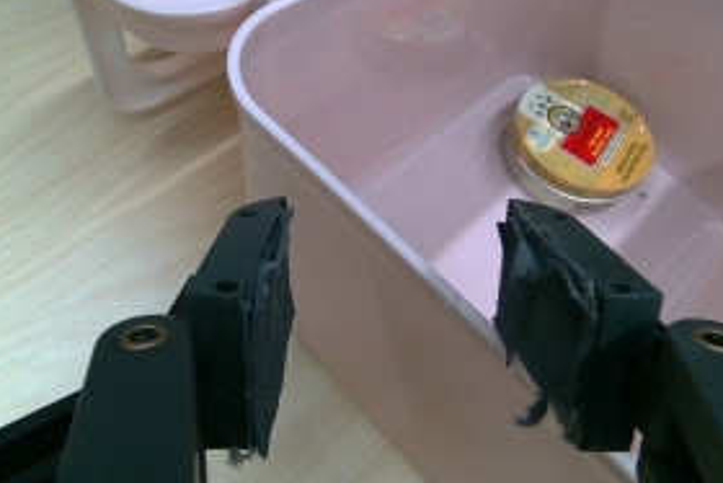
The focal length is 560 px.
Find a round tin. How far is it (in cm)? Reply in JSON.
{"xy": [577, 138], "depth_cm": 26.9}
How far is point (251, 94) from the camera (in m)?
0.15
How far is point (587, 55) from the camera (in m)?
0.29
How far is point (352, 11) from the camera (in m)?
0.17
